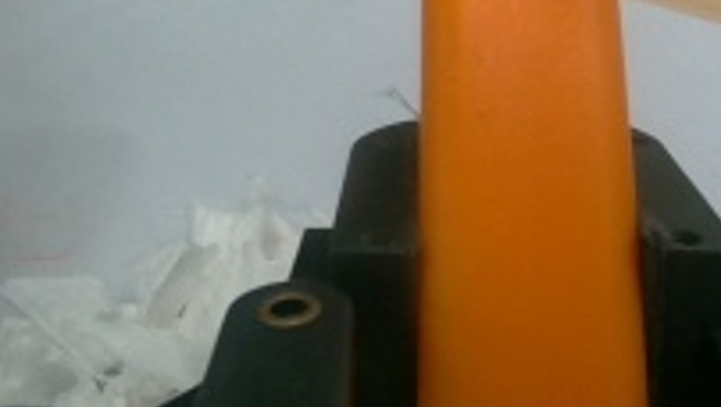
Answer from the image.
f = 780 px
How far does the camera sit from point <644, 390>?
Around 7.5 centimetres.
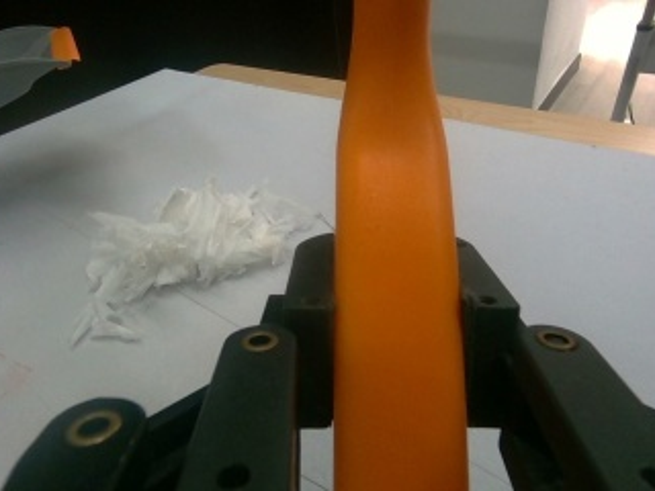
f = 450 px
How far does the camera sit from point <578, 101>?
Around 185.1 centimetres.
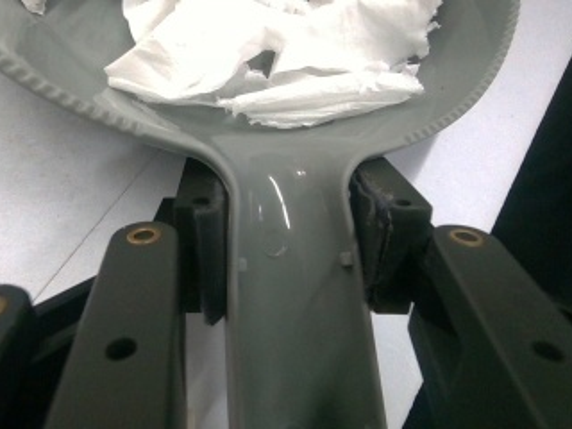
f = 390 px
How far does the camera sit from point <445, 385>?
Around 7.2 centimetres.
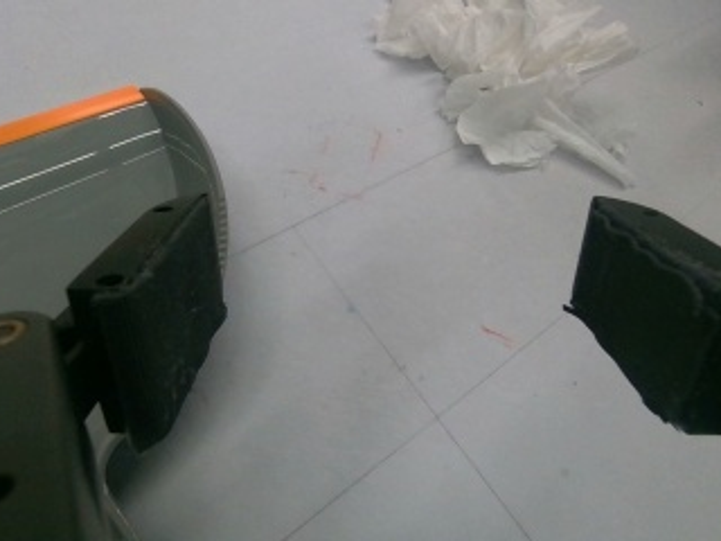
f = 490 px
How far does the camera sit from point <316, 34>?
Around 25.8 centimetres.
